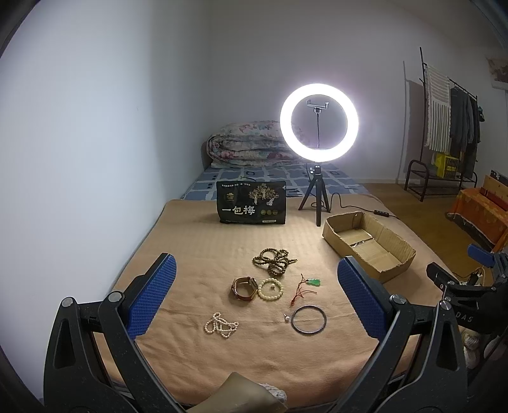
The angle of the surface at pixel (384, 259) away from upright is 87 degrees.
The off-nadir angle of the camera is 64 degrees.
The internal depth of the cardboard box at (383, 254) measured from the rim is 5.7 cm.
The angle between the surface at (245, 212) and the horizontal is 76 degrees.
